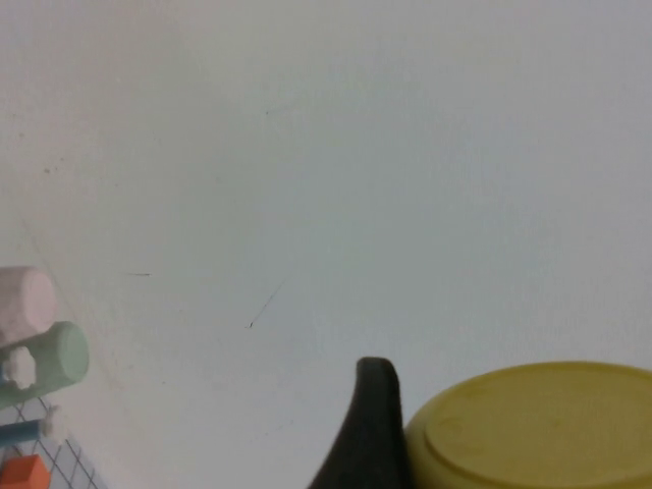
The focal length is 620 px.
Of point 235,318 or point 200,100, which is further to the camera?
point 235,318

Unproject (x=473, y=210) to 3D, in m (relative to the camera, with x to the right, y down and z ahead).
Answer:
(0.149, -0.042, 0.639)

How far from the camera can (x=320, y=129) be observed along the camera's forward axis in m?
0.608

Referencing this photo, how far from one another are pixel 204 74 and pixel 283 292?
0.265 metres

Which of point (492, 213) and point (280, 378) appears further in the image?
point (280, 378)

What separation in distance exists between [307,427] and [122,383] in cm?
25.5

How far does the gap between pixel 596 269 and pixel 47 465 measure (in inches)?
27.06

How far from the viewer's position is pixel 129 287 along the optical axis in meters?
0.738

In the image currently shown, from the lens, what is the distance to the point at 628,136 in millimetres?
584

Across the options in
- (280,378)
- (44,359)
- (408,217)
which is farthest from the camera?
(280,378)

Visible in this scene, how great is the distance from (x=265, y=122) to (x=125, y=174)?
16.3 cm

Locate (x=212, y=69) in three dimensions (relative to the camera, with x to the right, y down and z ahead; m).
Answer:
(-0.109, -0.169, 0.582)

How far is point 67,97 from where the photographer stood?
606 mm

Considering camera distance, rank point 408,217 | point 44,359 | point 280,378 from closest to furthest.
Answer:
1. point 44,359
2. point 408,217
3. point 280,378

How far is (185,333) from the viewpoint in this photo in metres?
0.778

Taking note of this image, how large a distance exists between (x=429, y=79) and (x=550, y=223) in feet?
0.653

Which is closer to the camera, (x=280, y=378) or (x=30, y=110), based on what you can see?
(x=30, y=110)

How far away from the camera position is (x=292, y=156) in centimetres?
62.6

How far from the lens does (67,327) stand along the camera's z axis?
575 mm

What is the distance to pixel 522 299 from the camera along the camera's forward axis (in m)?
0.694

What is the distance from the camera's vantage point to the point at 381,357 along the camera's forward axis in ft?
2.513

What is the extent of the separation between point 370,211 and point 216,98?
193mm

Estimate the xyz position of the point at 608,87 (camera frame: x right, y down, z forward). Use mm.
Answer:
(251, -147, 561)
